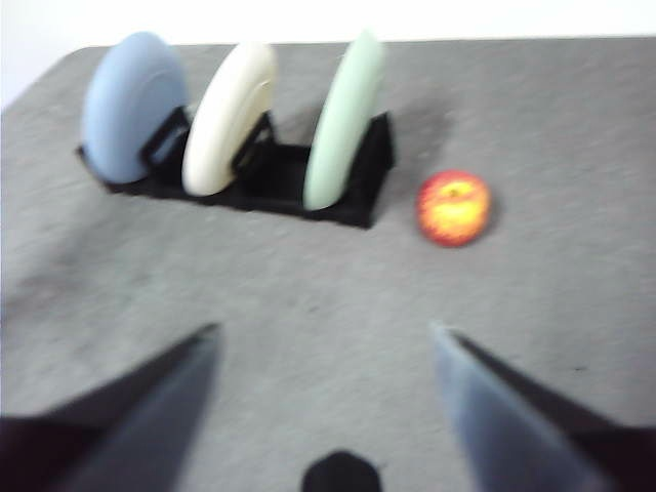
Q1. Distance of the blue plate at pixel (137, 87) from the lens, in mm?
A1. Estimated at 528 millimetres.

